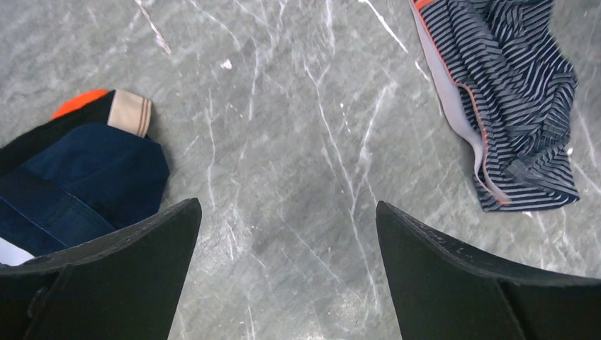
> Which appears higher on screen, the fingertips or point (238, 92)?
Point (238, 92)
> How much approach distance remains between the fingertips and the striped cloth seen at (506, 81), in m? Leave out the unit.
0.205
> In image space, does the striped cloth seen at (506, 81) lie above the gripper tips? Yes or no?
Yes
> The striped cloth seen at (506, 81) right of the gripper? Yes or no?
Yes
